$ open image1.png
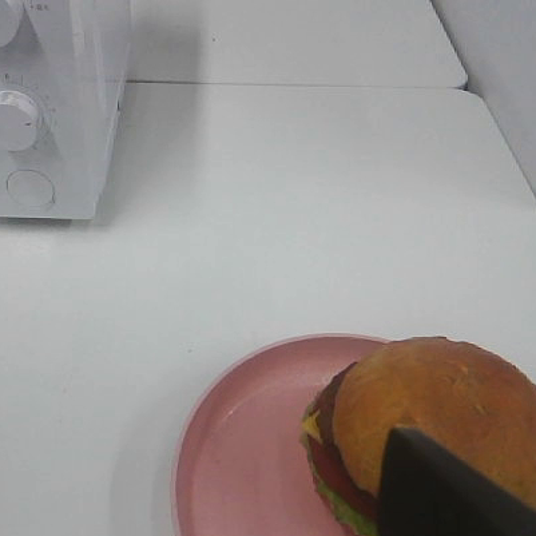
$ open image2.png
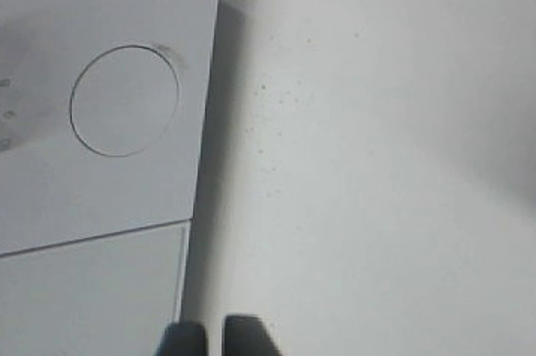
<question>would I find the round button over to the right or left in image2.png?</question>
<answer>left</answer>
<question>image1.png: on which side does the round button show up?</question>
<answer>left</answer>
